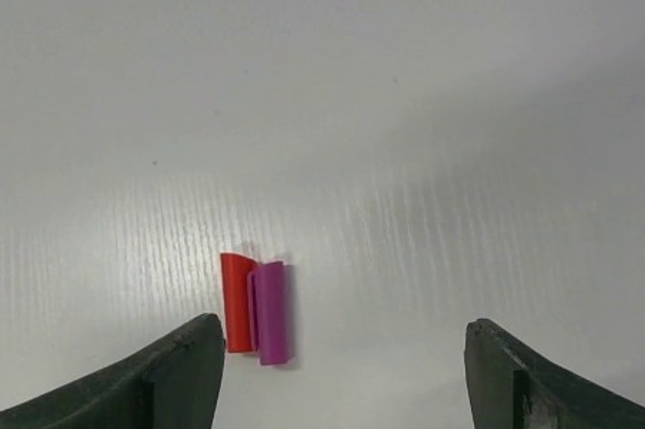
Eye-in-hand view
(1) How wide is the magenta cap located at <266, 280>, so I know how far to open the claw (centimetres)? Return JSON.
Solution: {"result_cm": 1.4}
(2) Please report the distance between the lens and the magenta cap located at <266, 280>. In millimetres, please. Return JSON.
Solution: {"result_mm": 230}
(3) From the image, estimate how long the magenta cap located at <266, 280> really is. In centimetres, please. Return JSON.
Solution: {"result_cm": 4.0}
